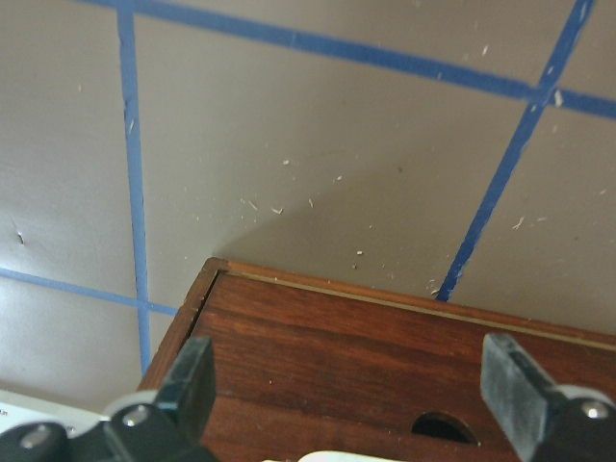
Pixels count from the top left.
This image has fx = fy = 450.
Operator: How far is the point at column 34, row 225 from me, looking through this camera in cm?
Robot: 35.7 cm.
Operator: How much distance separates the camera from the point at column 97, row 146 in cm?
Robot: 30.9 cm.
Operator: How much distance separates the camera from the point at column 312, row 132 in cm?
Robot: 28.1 cm.
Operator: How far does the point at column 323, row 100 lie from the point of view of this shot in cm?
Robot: 26.9 cm.
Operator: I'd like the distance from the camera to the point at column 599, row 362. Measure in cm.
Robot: 32.9 cm.
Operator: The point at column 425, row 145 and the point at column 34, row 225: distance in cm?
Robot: 30.6 cm.
